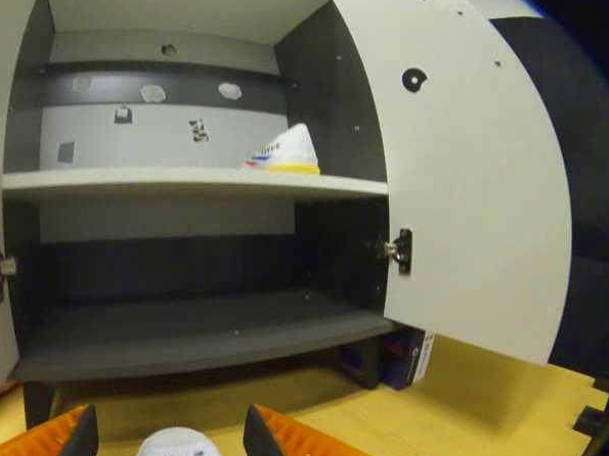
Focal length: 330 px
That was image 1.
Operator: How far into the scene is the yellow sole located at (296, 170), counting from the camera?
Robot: about 0.374 m
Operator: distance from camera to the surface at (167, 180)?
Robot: about 0.276 m
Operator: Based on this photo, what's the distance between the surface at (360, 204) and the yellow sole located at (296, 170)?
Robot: about 0.155 m
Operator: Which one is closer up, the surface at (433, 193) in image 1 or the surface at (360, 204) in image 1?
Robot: the surface at (433, 193) in image 1
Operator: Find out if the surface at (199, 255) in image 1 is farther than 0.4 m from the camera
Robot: yes
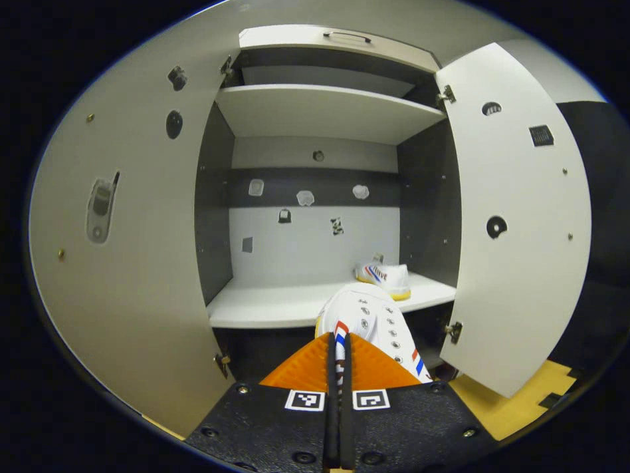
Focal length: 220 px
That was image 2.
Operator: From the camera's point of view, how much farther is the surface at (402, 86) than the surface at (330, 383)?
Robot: about 0.336 m
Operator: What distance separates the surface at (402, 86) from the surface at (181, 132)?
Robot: about 0.567 m
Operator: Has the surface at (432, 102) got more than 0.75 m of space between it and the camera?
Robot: no
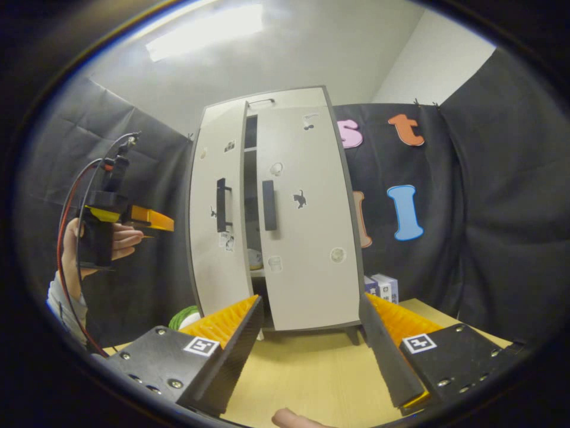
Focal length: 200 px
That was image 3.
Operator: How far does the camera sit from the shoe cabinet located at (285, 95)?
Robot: about 0.631 m
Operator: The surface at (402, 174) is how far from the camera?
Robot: about 0.837 m
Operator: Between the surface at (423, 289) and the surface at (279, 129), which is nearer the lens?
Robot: the surface at (279, 129)
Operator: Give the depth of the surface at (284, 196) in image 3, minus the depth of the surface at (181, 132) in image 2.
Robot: 0.342 m
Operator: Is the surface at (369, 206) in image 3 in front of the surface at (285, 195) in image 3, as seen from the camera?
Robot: no
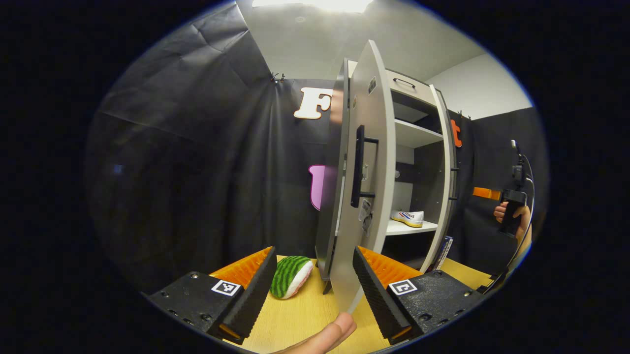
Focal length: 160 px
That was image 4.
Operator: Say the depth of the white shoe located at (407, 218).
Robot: about 0.532 m
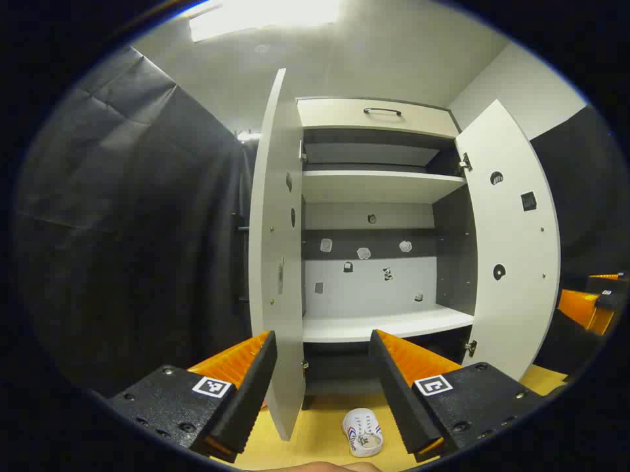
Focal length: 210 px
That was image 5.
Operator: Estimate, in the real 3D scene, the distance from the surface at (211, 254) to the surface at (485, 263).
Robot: about 0.946 m
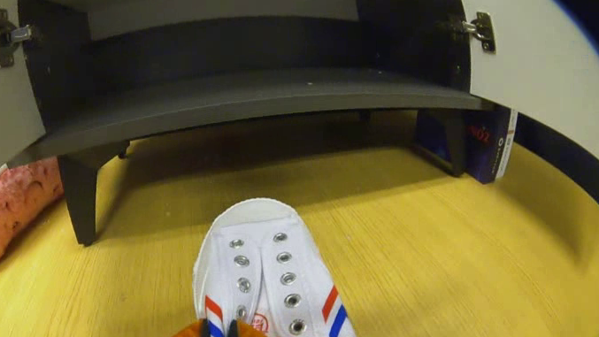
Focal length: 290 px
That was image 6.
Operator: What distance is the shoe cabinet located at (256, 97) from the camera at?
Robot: about 0.222 m
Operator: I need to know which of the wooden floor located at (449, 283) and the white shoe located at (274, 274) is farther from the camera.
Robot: the wooden floor
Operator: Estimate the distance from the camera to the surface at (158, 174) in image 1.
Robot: about 0.271 m
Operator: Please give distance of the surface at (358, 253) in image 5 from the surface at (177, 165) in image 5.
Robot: about 0.763 m
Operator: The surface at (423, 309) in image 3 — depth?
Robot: about 0.587 m
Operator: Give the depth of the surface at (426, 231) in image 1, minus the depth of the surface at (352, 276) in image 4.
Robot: 0.135 m
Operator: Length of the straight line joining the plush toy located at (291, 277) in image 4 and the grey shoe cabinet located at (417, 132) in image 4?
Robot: about 0.776 m
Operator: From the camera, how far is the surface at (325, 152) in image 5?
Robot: about 0.657 m
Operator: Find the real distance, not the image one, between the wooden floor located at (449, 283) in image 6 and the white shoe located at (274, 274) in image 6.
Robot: about 0.156 m
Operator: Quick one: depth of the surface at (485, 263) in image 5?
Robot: about 0.376 m
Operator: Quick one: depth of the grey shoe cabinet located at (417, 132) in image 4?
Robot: about 0.516 m
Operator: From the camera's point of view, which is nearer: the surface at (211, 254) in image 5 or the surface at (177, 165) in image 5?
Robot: the surface at (177, 165) in image 5
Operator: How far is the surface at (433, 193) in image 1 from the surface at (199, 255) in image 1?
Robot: about 0.394 m
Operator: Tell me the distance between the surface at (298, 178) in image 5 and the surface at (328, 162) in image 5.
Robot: about 0.349 m
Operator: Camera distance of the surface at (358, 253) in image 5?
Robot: about 0.680 m
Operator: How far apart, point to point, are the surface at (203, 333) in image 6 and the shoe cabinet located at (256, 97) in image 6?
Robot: about 0.193 m
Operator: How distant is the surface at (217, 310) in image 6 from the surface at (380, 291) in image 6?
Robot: about 0.126 m
